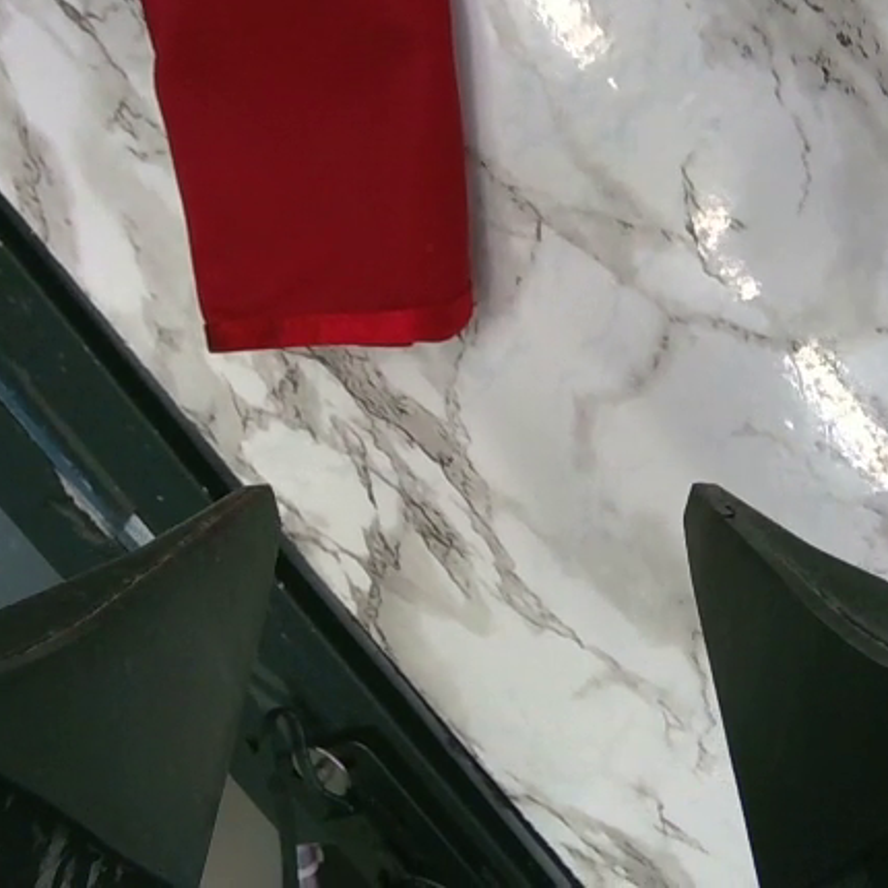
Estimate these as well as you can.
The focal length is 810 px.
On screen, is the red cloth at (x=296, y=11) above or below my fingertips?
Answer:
above
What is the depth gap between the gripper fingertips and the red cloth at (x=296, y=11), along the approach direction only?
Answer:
105 millimeters
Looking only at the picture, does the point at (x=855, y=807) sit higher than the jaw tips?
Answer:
no
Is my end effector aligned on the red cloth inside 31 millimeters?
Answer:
no
